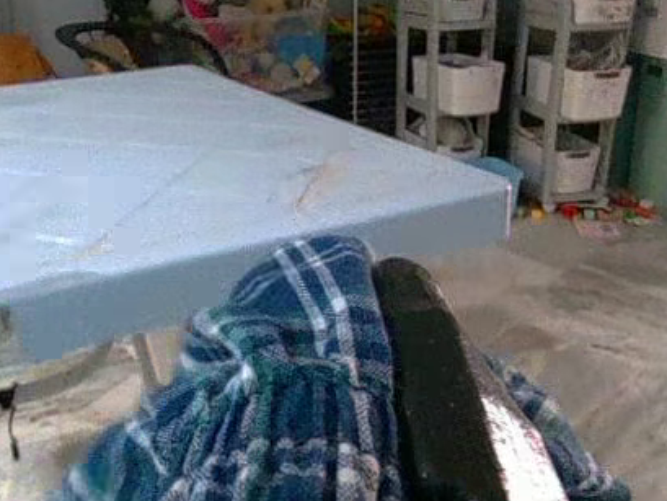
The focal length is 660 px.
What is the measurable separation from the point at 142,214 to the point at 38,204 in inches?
3.67

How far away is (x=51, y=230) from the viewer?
0.444m

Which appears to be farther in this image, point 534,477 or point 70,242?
point 70,242

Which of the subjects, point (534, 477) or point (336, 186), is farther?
point (336, 186)

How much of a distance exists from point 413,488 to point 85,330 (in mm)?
359

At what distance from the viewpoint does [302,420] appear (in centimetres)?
6.8

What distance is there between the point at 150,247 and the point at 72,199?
12.8cm

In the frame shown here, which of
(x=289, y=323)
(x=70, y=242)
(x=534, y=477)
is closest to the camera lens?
(x=534, y=477)

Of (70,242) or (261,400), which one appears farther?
(70,242)

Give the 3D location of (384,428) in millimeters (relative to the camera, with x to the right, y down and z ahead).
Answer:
(5, 18, 68)

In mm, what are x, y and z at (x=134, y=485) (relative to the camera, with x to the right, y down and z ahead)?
(-27, 32, 87)

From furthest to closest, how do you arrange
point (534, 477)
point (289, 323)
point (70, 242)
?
point (70, 242) → point (289, 323) → point (534, 477)

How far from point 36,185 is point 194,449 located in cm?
52.8

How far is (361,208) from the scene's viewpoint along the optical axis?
1.565 ft

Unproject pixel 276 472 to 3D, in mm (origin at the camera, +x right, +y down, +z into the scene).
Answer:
(-6, 22, 63)

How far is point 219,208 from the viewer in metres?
0.481

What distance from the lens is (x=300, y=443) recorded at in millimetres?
66

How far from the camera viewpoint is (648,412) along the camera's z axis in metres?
1.378

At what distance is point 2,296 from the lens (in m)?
0.360

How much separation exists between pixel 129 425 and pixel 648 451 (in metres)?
1.380

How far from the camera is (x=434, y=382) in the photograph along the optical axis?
0.238 ft

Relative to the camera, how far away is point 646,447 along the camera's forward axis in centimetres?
128.2

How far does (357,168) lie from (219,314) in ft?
1.552
